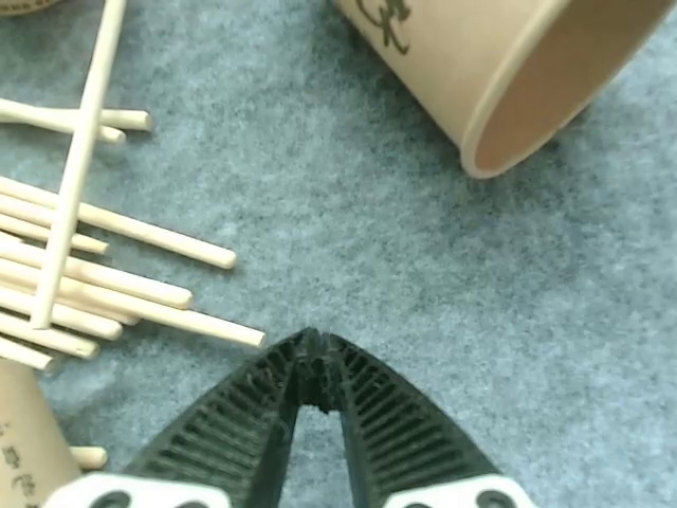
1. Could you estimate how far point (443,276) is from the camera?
139 mm.
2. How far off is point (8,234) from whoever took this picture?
151 mm.
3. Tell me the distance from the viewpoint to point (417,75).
105 mm.
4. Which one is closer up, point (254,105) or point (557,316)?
Point (557,316).
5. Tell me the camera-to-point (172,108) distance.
156 mm.
